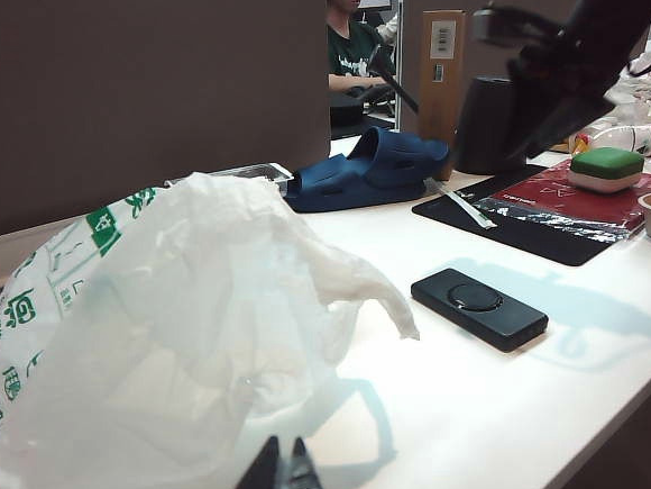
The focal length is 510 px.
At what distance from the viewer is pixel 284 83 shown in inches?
35.90

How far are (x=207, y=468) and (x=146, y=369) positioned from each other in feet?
0.29

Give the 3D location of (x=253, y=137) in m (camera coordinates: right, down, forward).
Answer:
(-0.128, -0.189, 0.909)

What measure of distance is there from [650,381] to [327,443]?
295 millimetres

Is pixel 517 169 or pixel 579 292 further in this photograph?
pixel 517 169

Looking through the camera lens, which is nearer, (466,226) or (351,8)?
(466,226)

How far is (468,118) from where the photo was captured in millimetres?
990

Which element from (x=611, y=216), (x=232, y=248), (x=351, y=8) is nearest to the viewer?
(x=232, y=248)

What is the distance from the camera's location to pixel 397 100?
3.576 ft

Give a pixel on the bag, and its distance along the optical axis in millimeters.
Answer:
(167, 352), 321 millimeters

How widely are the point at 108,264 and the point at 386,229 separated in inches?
20.94

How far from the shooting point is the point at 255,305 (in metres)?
0.36

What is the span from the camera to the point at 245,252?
30.1 cm

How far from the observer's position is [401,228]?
782 millimetres

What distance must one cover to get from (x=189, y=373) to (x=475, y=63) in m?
1.00

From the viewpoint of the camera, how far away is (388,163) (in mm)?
856

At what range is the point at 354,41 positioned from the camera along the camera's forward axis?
7.007 ft

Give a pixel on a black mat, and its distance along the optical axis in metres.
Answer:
(526, 227), 0.757 metres

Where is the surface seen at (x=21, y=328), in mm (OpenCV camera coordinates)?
(-215, 60, 367)
